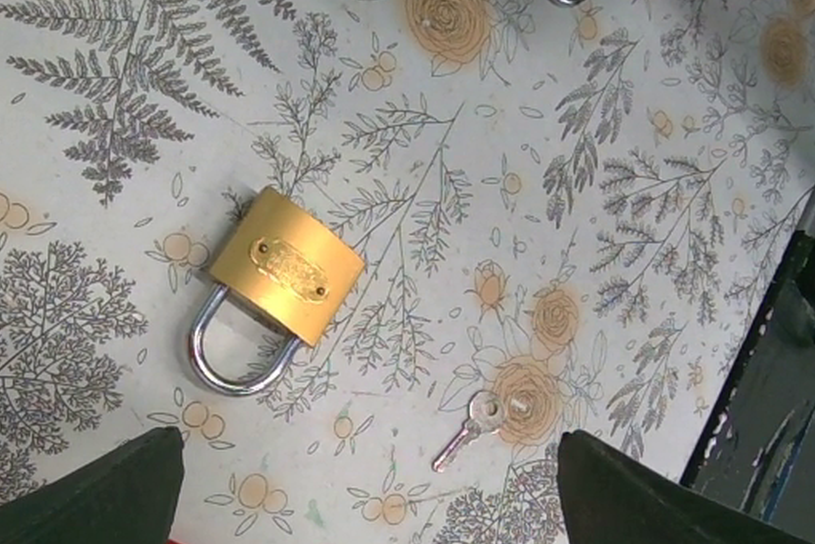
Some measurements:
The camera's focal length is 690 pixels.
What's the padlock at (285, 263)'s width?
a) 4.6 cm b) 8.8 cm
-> a
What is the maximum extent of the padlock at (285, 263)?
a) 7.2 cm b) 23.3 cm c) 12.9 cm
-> a
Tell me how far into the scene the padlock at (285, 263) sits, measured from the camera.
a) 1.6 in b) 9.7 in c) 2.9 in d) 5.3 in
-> b
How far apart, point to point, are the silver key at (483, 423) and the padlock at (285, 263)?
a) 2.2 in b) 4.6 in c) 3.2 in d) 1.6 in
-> b
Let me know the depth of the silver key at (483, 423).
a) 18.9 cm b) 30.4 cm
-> b
